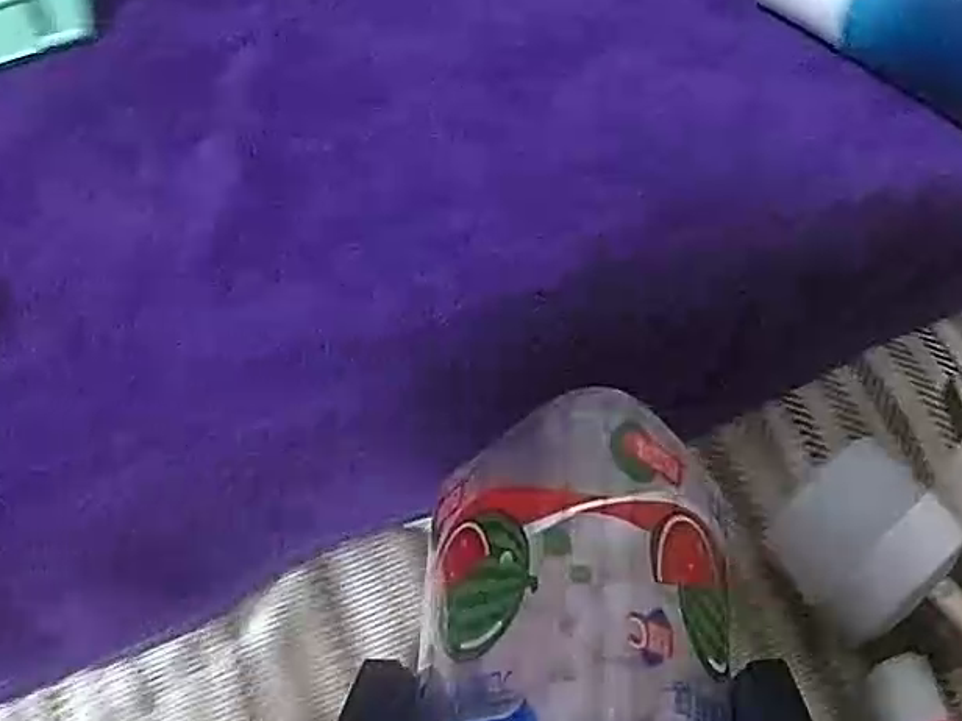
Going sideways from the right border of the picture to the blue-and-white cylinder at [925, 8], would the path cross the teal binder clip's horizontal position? no
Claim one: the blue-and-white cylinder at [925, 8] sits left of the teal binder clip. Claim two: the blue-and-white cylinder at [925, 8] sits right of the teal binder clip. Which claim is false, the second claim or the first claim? the first claim
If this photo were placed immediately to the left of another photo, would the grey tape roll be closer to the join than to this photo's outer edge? yes
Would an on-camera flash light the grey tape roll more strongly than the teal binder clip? yes
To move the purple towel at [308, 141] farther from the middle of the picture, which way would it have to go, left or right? left
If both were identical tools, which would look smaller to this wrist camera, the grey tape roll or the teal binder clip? the teal binder clip
